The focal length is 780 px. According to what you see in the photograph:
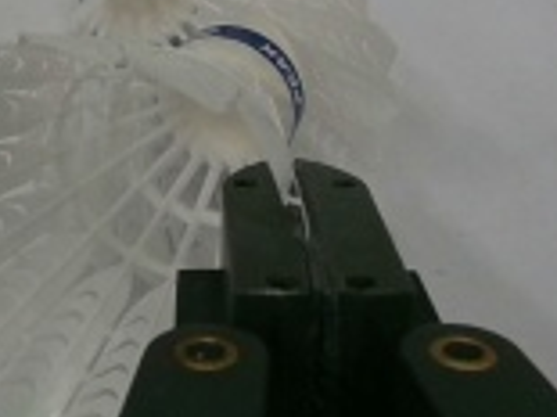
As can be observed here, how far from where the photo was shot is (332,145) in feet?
0.48

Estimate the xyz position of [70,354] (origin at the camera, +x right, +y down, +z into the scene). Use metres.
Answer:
(-0.030, 0.021, 0.109)

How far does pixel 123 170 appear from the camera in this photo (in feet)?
0.37

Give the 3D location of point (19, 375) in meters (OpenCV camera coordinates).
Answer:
(-0.037, 0.024, 0.110)

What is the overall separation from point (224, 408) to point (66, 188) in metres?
0.06

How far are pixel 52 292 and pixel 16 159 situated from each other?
0.85 inches

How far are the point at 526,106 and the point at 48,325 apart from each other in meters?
0.11

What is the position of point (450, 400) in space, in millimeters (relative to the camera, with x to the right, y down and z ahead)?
(13, 15, 64)

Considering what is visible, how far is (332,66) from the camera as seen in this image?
0.496ft

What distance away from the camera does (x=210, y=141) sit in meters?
0.12

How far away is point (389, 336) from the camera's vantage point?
0.250 ft

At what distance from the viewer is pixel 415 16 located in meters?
0.18

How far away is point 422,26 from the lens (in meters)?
0.18

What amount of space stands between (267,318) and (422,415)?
0.02 m

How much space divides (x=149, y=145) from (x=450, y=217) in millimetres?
66

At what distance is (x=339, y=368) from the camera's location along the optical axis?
76 millimetres

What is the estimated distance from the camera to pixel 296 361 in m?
0.08
